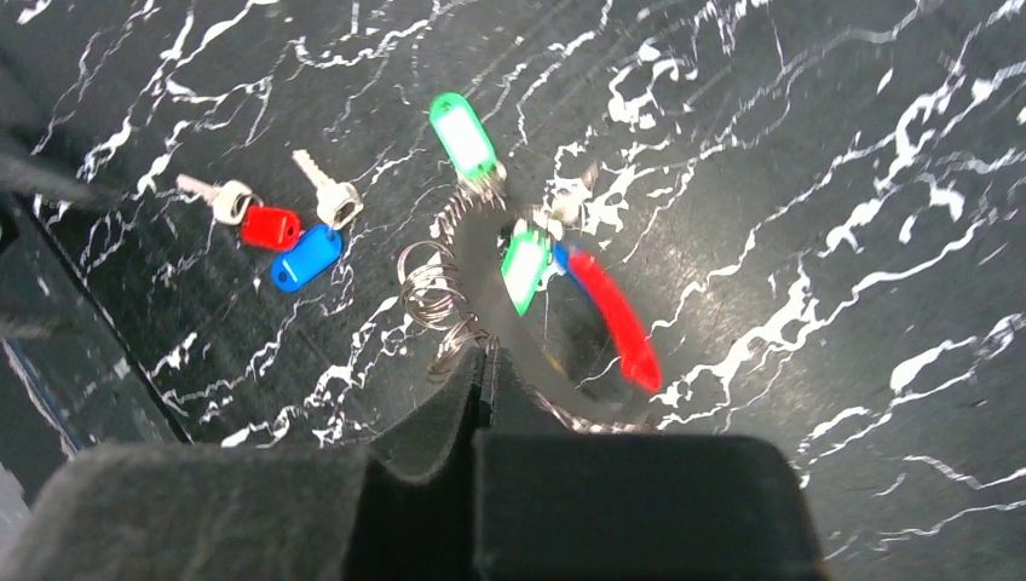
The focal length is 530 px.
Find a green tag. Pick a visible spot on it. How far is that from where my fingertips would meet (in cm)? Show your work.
Where the fingertips would meet: pixel (486, 358), depth: about 14.9 cm
Green tag: pixel (454, 118), depth: about 27.4 cm
Forward = object depth - fingertip depth = 27.4 - 14.9 = 12.5 cm
Right of the fingertips: about -2.3 cm
Down from the fingertips: about -11.0 cm
Straight-line distance = sqrt(forward^2 + right^2 + down^2) = sqrt(12.5^2 + (-2.3)^2 + (-11.0)^2) = 16.8 cm
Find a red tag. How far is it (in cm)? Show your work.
Pixel: (269, 226)
Opposite edges: (267, 247), (275, 208)
Size in the image = sqrt((275 - 267)^2 + (247 - 208)^2) = 40 px
Actual size: about 2.2 cm
Depth = focal length * actual size / size in the image = 530 * 2.2 / 40 = 29.1 cm
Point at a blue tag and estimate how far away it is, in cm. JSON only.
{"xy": [297, 265], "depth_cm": 29.4}
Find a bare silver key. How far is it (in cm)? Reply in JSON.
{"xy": [340, 205], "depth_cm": 29.1}
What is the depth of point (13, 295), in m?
0.343
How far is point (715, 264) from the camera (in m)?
0.255
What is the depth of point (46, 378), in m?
0.337
